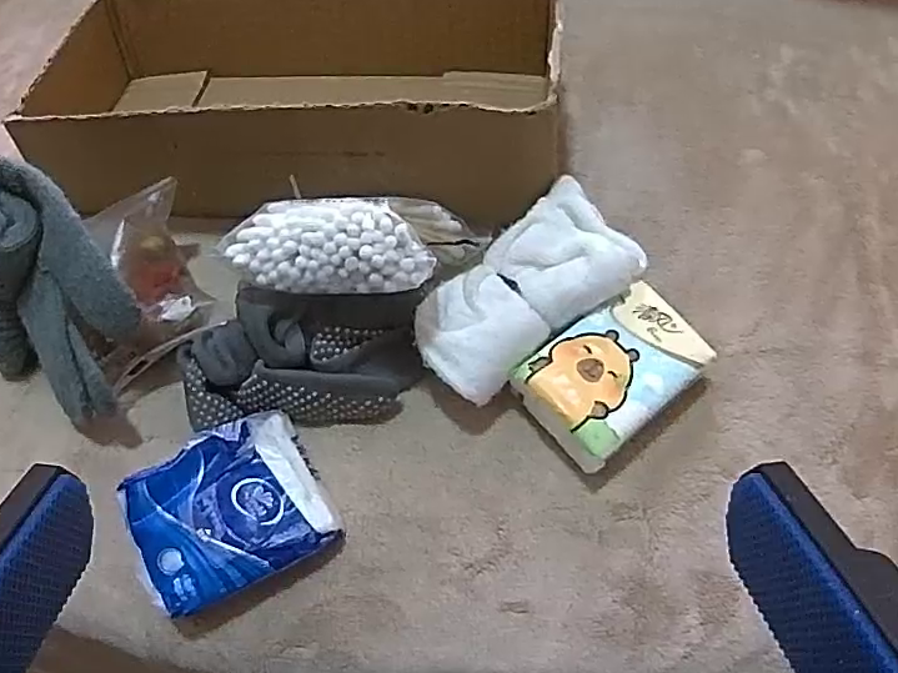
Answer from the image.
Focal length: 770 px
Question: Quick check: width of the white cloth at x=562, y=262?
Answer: 4.1 centimeters

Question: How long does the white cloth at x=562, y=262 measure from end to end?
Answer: 8.8 centimeters

